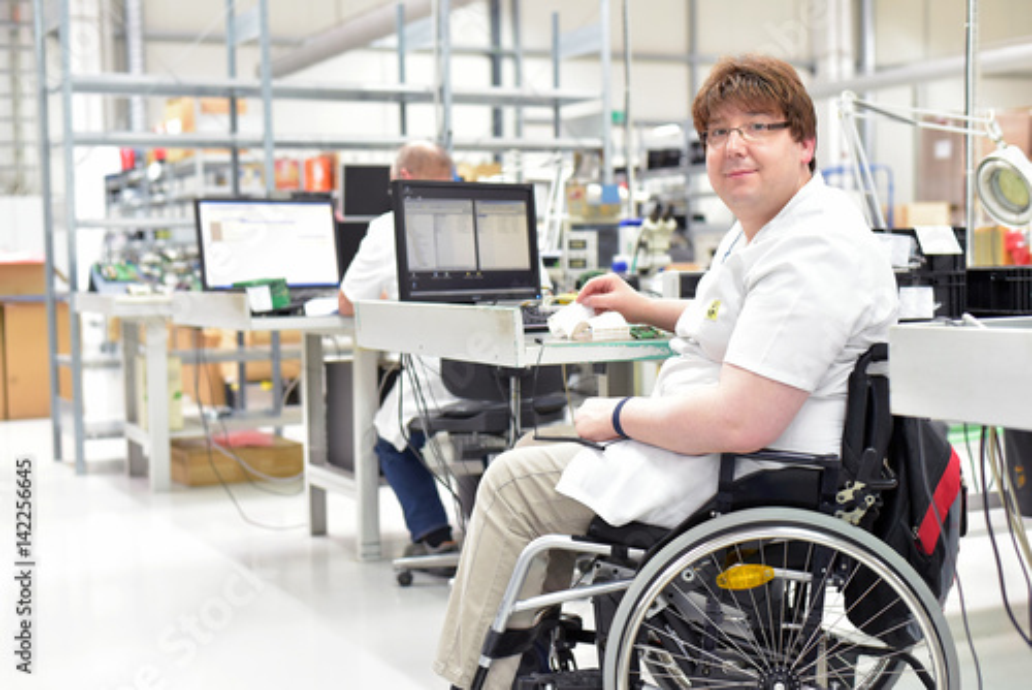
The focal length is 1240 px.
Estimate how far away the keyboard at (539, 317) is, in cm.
251.2
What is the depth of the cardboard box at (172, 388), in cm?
510.5
